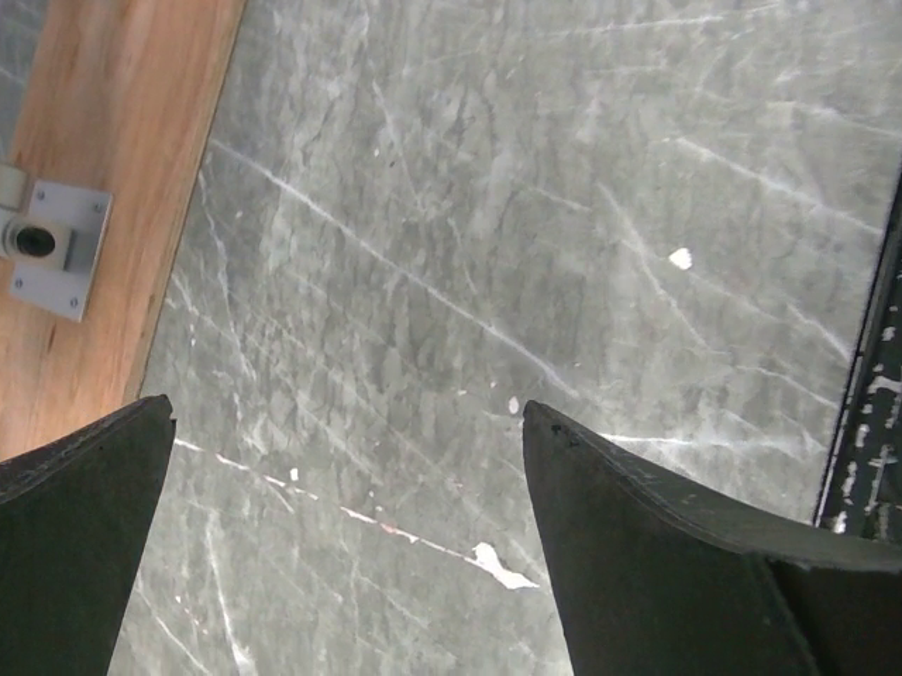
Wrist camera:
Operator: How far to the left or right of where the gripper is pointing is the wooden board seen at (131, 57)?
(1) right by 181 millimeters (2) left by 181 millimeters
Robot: 2
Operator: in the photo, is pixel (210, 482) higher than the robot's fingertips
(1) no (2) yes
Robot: 1
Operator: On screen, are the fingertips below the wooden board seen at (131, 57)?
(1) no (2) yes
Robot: 2
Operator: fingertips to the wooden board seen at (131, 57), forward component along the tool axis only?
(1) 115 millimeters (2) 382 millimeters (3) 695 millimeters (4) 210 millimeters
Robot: 2
